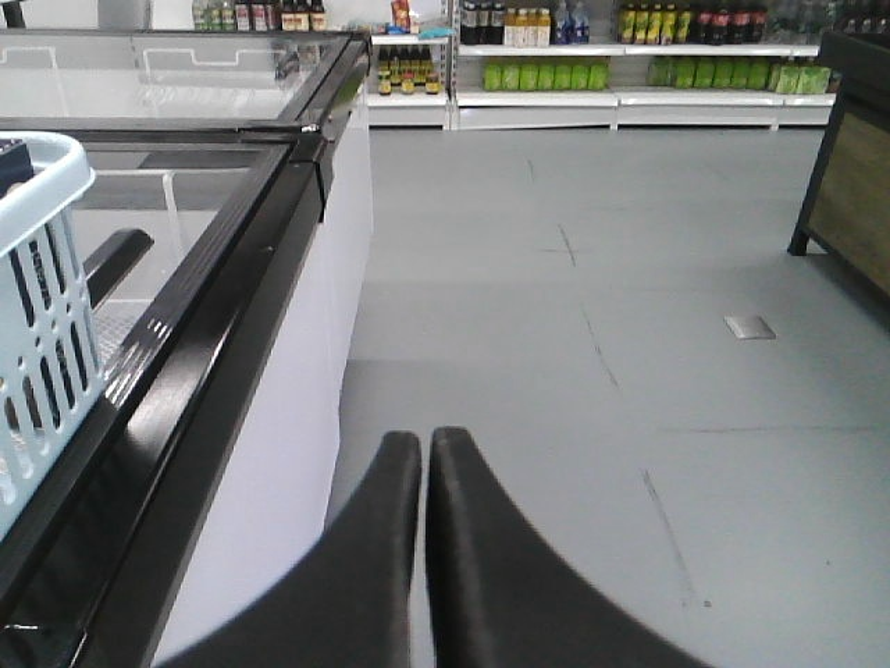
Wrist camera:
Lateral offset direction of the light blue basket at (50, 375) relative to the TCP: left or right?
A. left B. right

A

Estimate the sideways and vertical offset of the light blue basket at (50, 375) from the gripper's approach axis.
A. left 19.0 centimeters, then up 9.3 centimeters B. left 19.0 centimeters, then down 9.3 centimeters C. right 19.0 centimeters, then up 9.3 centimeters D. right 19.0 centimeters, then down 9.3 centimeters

B

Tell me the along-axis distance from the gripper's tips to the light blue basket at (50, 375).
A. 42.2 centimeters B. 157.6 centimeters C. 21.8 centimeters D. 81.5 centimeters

C

